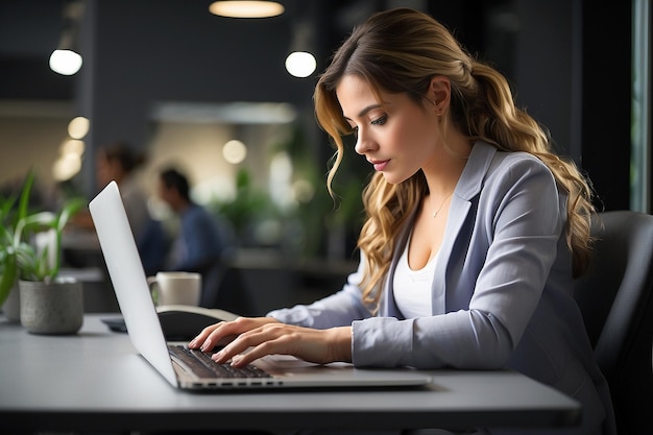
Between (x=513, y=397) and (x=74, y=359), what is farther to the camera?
(x=74, y=359)

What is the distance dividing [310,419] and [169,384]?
274 millimetres

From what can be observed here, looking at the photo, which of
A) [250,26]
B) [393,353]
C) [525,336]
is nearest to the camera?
[393,353]

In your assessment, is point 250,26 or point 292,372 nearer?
point 292,372

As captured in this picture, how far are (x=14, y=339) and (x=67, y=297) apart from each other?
16 cm

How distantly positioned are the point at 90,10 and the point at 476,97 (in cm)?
991

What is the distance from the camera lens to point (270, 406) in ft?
3.66

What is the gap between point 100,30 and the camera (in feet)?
35.6

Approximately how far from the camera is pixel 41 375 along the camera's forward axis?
1.37 m

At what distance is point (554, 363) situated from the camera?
1714 millimetres

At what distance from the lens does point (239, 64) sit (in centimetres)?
1112

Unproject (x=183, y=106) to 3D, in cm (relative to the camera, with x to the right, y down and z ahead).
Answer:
(-197, -152, 1232)

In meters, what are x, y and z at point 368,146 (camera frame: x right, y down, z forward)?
(0.09, -0.14, 1.83)

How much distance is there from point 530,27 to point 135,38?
835cm

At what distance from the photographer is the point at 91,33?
10.9 m

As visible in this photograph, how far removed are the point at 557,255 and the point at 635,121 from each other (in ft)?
6.27

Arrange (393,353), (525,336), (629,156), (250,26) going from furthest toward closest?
(250,26), (629,156), (525,336), (393,353)

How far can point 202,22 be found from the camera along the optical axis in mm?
10945

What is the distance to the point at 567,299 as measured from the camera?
175cm

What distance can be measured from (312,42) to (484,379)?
9.39m

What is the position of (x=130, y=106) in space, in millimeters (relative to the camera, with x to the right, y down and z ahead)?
(-2383, -1347, 10938)

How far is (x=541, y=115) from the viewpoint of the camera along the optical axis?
10.4ft
